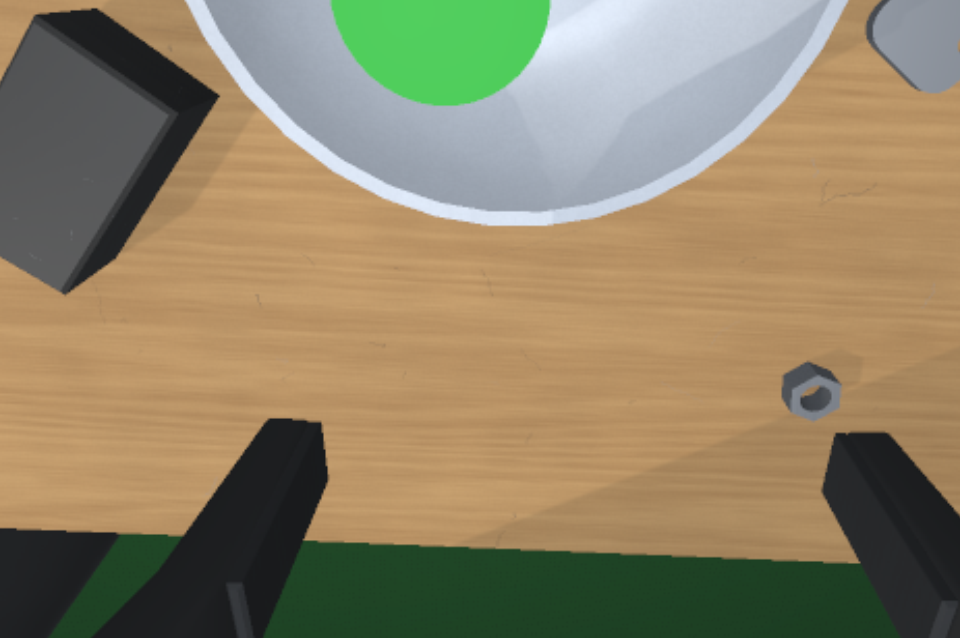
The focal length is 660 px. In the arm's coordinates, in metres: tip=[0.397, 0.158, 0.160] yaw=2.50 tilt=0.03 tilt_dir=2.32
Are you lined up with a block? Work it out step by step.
Block: pixel (73, 148)
Spot straight below the gripper: (552, 267)
Error right in the image ≈ -0.096 m
Error up in the image ≈ 0.035 m
Image right, in the arm's axes = (cos(yaw), sin(yaw)) = (cos(2.50), sin(2.50)) = (-0.801, 0.598)
Image up, in the arm's axes = (-sin(yaw), cos(yaw)) = (-0.598, -0.801)
Move = error right × image right + error up × image up = -0.096 × (-0.801, 0.598) + 0.035 × (-0.598, -0.801) = (0.056, -0.085) m
New position = tip + move = (0.397, 0.158) + (0.056, -0.085) = (0.453, 0.073) m
Distance to move = √(0.056² + (-0.085)²) = 0.102 m
Lined up (within 0.02 m)? 0.102 ≥ 0.02, so no
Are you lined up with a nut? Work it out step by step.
Nut: pixel (813, 400)
Spot straight below the gripper: (552, 267)
Error right in the image ≈ 0.072 m
Error up in the image ≈ -0.038 m
Image right, in the arm's axes = (cos(yaw), sin(yaw)) = (cos(2.50), sin(2.50)) = (-0.801, 0.598)
Image up, in the arm's axes = (-sin(yaw), cos(yaw)) = (-0.598, -0.801)
Move = error right × image right + error up × image up = 0.072 × (-0.801, 0.598) + (-0.038) × (-0.598, -0.801) = (-0.035, 0.073) m
New position = tip + move = (0.397, 0.158) + (-0.035, 0.073) = (0.362, 0.231) m
Distance to move = √((-0.035)² + 0.073²) = 0.081 m
Lined up (within 0.02 m)? 0.081 ≥ 0.02, so no
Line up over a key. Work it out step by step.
Key: pixel (936, 13)
Spot straight below the gripper: (552, 267)
Error right in the image ≈ 0.080 m
Error up in the image ≈ 0.062 m
Image right, in the arm's axes = (cos(yaw), sin(yaw)) = (cos(2.50), sin(2.50)) = (-0.801, 0.598)
Image up, in the arm's axes = (-sin(yaw), cos(yaw)) = (-0.598, -0.801)
Move = error right × image right + error up × image up = 0.080 × (-0.801, 0.598) + 0.062 × (-0.598, -0.801) = (-0.101, -0.002) m
New position = tip + move = (0.397, 0.158) + (-0.101, -0.002) = (0.296, 0.156) m
Distance to move = √((-0.101)² + (-0.002)²) = 0.101 m
Already lined up (within 0.02 m)? 0.101 ≥ 0.02, so no
